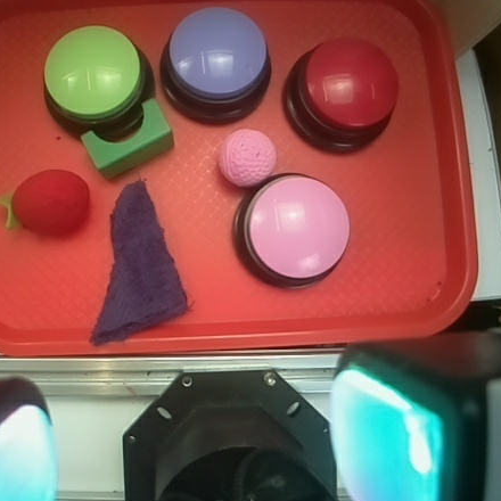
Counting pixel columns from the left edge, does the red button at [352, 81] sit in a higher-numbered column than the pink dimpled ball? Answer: yes
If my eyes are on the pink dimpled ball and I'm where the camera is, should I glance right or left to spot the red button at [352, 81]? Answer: right
